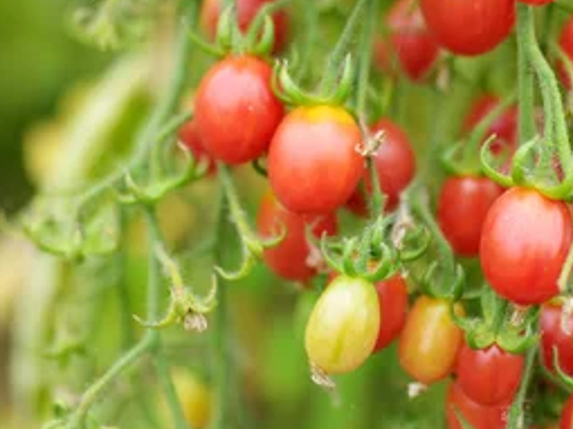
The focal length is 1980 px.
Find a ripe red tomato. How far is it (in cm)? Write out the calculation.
Location: (526, 245)
Edge pixels: (520, 304), (533, 189)
Size in the image = √((533 − 520)² + (304 − 189)²) = 116 px
Physical size ≈ 3.0 cm
Depth = focal length × physical size ÷ size in the image = 1980 × 3.0 ÷ 116 = 51.2 cm
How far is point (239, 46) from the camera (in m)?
0.57
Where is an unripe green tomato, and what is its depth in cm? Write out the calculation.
Location: (342, 326)
Edge pixels: (326, 373), (358, 277)
Size in the image = √((358 − 326)² + (373 − 277)²) = 101 px
Physical size ≈ 2.7 cm
Depth = focal length × physical size ÷ size in the image = 1980 × 2.7 ÷ 101 = 52.9 cm
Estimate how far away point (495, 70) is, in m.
0.64
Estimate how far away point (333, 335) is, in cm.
53.2
